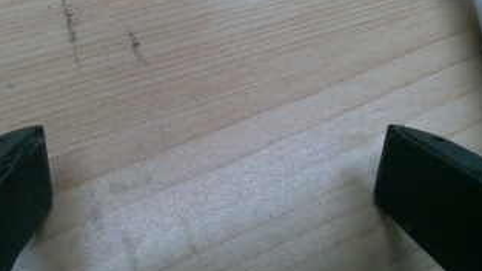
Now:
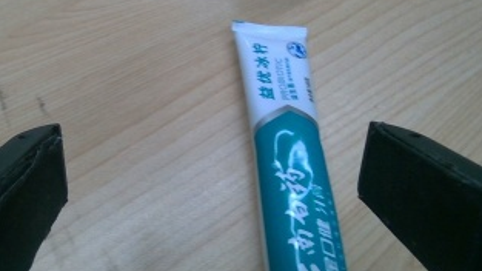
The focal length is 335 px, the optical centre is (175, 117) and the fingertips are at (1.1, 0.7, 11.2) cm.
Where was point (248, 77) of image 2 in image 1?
out of view
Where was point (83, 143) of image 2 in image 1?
[203, 117]
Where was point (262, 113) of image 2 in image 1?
out of view
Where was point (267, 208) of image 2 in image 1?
out of view
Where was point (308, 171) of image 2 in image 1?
out of view
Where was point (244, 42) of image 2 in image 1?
out of view
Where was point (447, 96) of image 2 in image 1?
out of view
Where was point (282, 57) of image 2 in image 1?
out of view
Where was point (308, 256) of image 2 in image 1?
out of view
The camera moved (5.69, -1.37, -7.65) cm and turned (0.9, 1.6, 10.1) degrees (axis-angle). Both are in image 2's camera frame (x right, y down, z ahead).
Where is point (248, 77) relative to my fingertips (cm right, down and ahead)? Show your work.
Same point in image 1: out of view, so can't triangulate
Depth by eye: about 17.7 cm
Right of the camera = (x - centre x) * depth / focal length = (248 - 175) * 17.7 / 335 = 3.9 cm
Down from the camera = (y - centre y) * depth / focal length = (77 - 117) * 17.7 / 335 = -2.1 cm
From the fingertips = (right, down, depth) - fingertips = (3.9, -2.1, 17.7) - (1.1, 0.7, 11.2) = (2.8, -2.8, 6.5) cm
Is that point where the fingertips would close? no
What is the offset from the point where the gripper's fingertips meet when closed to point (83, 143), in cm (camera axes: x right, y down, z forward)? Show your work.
Same point in image 1: (203, 117)
Lens distortion: small
Corrected for the turn = (203, 117) rotated by (-0.9, -1.6, -10.1) degrees = (194, 118)
Shift in x = 194 - 83 = 111 px
Pixels from centre = 194 - 175 = 19 px
Depth = (focal length * move right - pixels from centre * move ahead) / shift = (335 * 5.69 - 19 * (-7.65)) / 111 = (1906.15 - (-145.35)) / 111 = 2051.5 / 111 = 18.5 cm
Right of the camera = (x - centre x) * depth / focal length = (83 - 175) * 18.5 / 335 = -5.1 cm
Down from the camera = (y - centre y) * depth / focal length = (143 - 117) * 18.5 / 335 = 1.4 cm
From the fingertips = (right, down, depth) - fingertips = (-5.1, 1.4, 18.5) - (1.1, 0.7, 11.2) = (-6.2, 0.7, 7.3) cm
Is that point where the fingertips would close? no
